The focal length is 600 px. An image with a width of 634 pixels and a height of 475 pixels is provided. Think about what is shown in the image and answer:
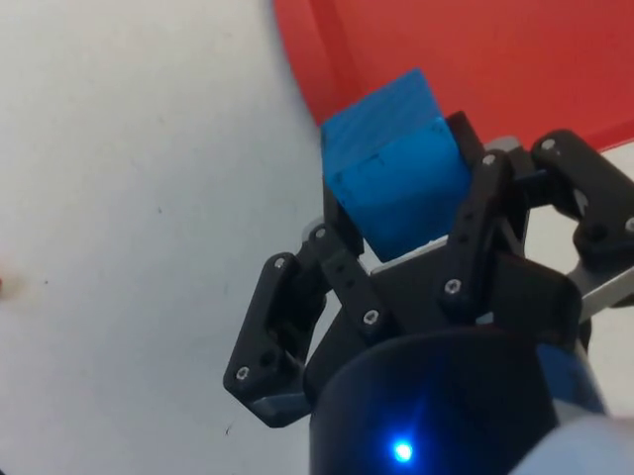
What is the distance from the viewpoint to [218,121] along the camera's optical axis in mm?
406

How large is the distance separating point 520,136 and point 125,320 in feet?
1.115

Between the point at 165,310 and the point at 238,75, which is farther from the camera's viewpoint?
the point at 165,310

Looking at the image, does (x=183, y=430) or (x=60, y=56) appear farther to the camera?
(x=183, y=430)

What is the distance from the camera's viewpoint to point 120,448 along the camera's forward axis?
59.7 centimetres

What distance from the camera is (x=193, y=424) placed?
0.582m

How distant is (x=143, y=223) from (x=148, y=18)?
14.8cm

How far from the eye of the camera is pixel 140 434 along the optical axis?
1.926 ft

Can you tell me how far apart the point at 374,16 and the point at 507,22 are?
8.1 cm

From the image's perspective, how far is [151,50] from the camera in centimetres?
37.8

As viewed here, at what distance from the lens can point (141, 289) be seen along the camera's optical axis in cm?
48.5

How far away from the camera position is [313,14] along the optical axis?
0.342m

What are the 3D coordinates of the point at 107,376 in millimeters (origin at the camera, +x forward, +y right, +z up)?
(540, -188, -114)

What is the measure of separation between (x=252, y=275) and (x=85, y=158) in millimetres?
150

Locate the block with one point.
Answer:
(396, 168)

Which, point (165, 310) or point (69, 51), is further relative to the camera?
point (165, 310)

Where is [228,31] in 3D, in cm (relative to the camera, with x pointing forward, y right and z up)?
(37.3, -5.6, 13.4)

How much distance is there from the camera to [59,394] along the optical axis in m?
0.549
